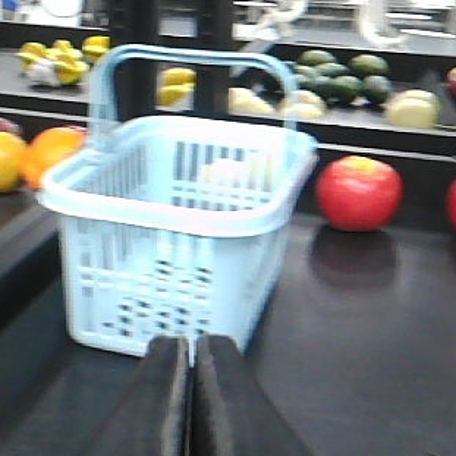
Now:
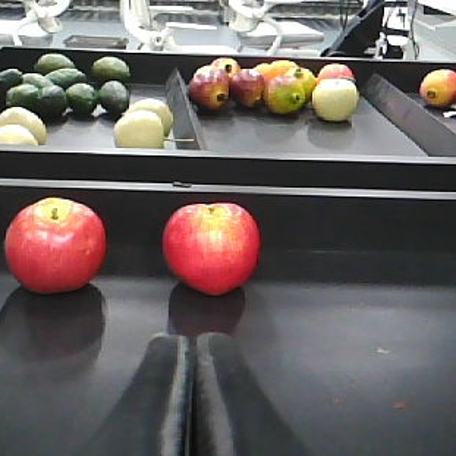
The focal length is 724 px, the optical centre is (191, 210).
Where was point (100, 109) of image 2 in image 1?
[363, 100]
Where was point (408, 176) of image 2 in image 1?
out of view
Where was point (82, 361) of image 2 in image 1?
[386, 279]
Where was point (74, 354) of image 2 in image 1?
[378, 273]
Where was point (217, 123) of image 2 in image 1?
out of view
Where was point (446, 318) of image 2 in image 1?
out of view
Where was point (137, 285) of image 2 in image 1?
[420, 234]
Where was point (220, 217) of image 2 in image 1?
out of view
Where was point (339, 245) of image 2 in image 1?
out of view
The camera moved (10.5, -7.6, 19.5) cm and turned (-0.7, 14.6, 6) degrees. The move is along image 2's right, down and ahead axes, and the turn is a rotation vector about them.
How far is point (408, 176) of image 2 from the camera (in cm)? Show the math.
In image 1: out of view, so can't triangulate
Depth by eye ≈ 92.1 cm
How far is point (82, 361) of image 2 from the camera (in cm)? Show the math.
In image 1: (386, 279)
Lens distortion: small
With the camera's turn undone = (386, 279) rotated by (0.7, -14.6, -6) degrees = (203, 257)
Shift in x = 203 - 82 = 121 px
Pixels from centre = 203 - 191 = 12 px
Depth = (focal length · move right - pixels from centre · move ahead) / shift = (724 · 10.5 - 12 · 19.5) / 121 = (7602 - 234) / 121 = 7368 / 121 = 60.9 cm
